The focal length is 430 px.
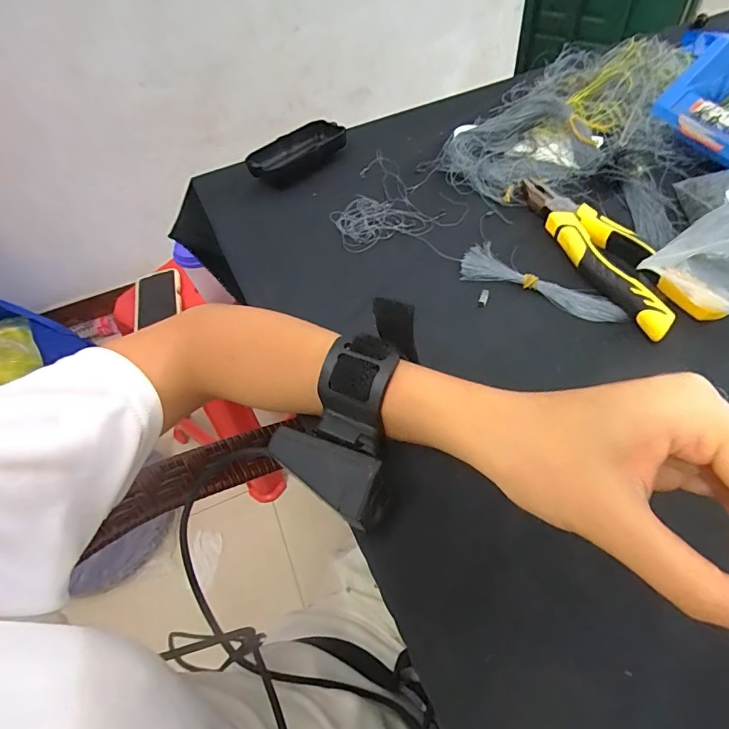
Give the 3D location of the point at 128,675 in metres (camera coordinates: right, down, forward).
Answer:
(-0.111, 0.147, 0.204)

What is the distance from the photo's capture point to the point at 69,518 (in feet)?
0.735

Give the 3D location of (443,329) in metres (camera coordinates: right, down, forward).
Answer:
(0.060, -0.027, 0.329)

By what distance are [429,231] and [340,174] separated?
13.9 centimetres

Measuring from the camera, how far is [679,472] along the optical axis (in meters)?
0.168

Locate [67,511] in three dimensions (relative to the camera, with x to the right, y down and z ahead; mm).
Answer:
(-153, 76, 223)

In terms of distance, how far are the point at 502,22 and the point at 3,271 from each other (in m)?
1.703

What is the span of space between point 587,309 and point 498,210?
13.3cm

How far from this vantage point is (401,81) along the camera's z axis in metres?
1.284

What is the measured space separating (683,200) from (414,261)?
23.6cm

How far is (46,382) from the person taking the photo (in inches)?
8.80

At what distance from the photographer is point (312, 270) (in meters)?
0.400

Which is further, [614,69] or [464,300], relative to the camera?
[614,69]

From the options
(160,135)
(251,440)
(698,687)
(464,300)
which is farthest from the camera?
(160,135)

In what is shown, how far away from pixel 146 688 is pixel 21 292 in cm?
165.6

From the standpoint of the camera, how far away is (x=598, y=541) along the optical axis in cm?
15.3

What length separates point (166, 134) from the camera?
1184 mm

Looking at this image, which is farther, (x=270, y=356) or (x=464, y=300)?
(x=464, y=300)

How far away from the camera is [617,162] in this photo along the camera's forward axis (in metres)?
0.377

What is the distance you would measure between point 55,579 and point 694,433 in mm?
287

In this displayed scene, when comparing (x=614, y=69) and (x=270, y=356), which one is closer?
(x=270, y=356)

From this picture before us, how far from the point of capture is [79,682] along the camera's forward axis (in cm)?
18.6

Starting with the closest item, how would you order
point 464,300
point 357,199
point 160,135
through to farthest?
point 464,300
point 357,199
point 160,135
